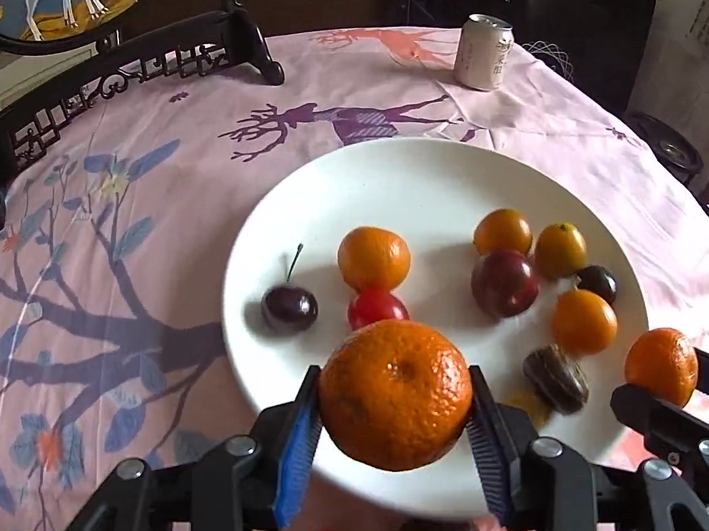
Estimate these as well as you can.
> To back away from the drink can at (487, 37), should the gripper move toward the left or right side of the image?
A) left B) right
A
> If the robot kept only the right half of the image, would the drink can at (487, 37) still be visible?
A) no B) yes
B
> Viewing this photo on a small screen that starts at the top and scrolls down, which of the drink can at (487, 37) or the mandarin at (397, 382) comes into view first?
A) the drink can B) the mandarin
A
